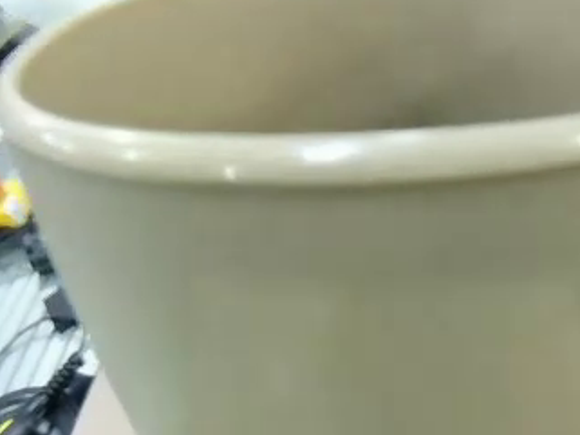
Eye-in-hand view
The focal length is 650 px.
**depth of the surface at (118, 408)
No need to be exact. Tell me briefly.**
Approximately 45 centimetres.

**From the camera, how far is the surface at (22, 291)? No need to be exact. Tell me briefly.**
Estimated at 81 centimetres.

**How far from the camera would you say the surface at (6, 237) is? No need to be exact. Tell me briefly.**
85 centimetres from the camera.

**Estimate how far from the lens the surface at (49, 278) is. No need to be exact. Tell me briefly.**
Roughly 81 centimetres from the viewpoint.

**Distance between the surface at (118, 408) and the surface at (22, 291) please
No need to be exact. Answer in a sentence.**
I'd say 43 centimetres.

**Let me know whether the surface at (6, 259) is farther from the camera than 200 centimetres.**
No.

